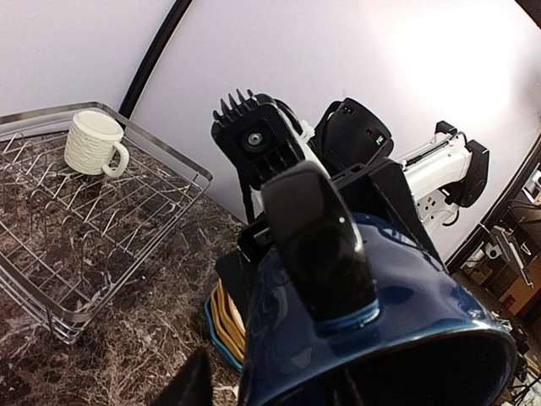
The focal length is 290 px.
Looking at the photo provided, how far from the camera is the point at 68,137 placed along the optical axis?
420 millimetres

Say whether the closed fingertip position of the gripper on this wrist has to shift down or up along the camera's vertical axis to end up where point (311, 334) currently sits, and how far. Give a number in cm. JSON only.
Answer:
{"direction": "up", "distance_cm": 2.3}

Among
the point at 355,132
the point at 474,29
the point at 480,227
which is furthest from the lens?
the point at 480,227

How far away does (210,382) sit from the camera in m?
0.090

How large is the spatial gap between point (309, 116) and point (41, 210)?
0.607 m

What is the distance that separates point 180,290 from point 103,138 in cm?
27.9

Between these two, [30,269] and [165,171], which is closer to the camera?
[30,269]

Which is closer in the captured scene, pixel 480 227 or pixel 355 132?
pixel 355 132

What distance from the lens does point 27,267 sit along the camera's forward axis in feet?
0.900

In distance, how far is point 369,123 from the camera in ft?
0.764

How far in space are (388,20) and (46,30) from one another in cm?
75.2

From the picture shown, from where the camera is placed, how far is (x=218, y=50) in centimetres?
68.7

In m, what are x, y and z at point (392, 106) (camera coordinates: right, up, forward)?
(0.315, 0.237, 0.636)

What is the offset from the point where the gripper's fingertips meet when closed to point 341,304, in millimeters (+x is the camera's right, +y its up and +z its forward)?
(14, 33, -34)

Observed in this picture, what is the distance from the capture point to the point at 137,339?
1.001 feet

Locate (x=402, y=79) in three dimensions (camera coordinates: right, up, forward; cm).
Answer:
(34.0, 30.5, 60.9)

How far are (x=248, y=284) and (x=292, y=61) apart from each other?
640 millimetres

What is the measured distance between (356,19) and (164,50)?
527 mm

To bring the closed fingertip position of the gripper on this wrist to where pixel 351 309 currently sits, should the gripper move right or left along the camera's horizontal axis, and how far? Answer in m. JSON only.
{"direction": "right", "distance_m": 0.017}

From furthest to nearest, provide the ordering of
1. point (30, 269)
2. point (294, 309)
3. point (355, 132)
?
1. point (30, 269)
2. point (355, 132)
3. point (294, 309)

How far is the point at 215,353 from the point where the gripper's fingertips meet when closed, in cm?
31.0

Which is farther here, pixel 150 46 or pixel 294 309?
pixel 150 46

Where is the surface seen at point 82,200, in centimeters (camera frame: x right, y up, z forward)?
(-31.1, 0.5, 43.2)

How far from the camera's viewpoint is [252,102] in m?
0.138

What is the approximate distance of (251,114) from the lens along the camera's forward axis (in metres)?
0.139

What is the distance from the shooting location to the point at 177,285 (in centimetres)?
42.2

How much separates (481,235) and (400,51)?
0.557m
